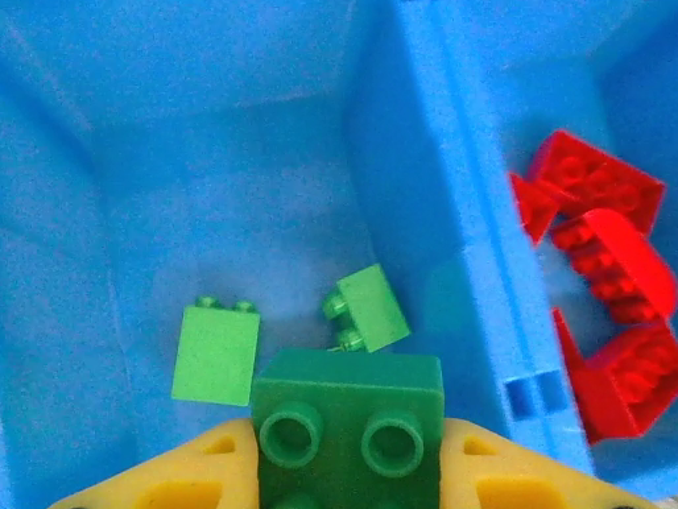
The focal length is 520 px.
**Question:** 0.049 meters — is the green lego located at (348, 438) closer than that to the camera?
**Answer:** No

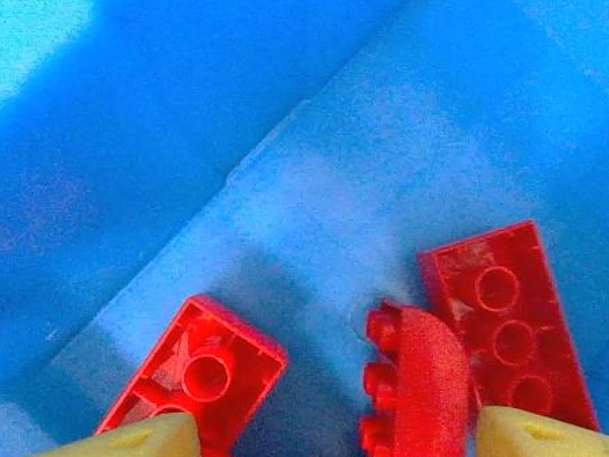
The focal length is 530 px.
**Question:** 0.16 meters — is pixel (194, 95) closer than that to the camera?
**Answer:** Yes

